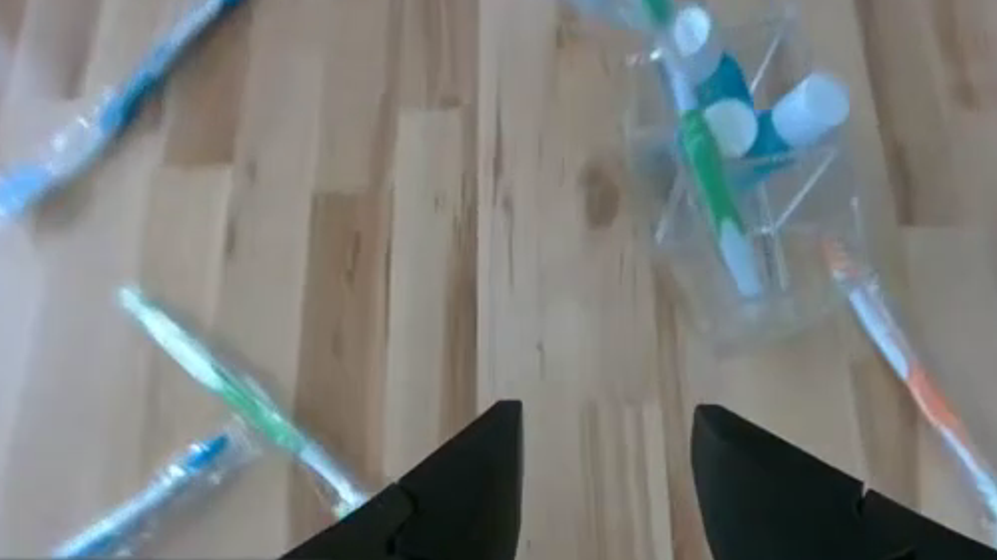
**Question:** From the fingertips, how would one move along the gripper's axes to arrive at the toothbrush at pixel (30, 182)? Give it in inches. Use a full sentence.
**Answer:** To land the fingertips on the toothbrush at pixel (30, 182), translate the gripper 11.1 in left, 0.6 in up and 9.5 in forward.

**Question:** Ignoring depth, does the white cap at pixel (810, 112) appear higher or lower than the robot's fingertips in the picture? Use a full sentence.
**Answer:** The white cap at pixel (810, 112) is higher in the picture.

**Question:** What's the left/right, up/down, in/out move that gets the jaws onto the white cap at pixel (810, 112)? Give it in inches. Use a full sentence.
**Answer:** Expressed in the hand's own frame, the displacement to the white cap at pixel (810, 112) is 3.5 in right, 2.0 in up and 6.4 in forward.

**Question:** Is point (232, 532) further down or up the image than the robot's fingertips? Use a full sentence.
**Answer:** Point (232, 532) is further down in the image.

